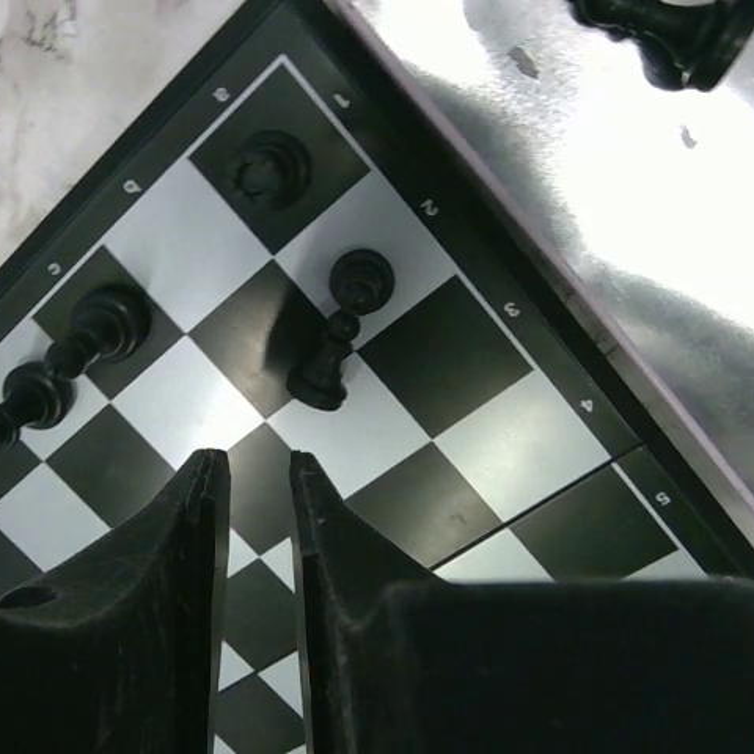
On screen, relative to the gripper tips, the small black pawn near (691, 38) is higher.
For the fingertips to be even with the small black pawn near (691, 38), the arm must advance 6.2 cm.
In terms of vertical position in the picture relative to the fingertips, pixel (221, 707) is further down.
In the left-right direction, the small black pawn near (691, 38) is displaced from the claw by 9.0 cm to the right.
